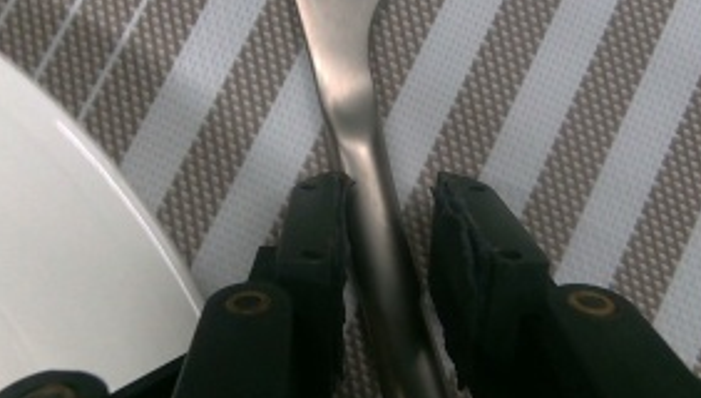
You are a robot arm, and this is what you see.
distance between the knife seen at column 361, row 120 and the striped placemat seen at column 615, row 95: 2.3 inches.
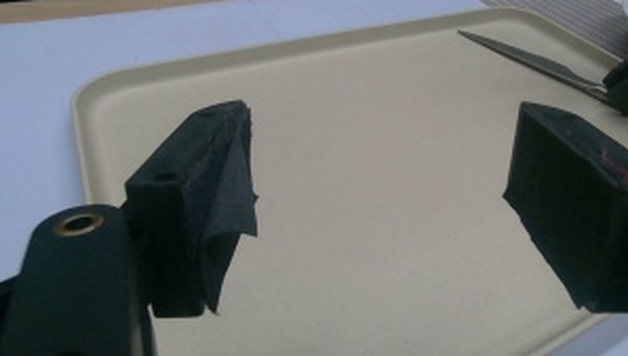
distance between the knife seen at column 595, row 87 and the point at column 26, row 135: 14.8 inches.
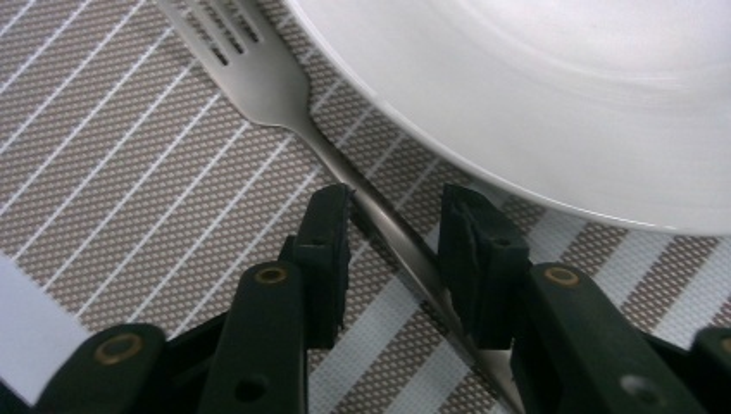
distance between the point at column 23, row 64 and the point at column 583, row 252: 7.0 inches.
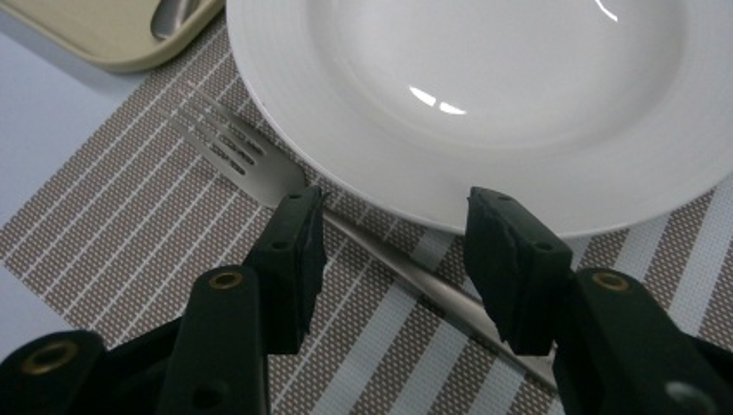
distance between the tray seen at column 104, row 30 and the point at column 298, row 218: 7.0 inches.
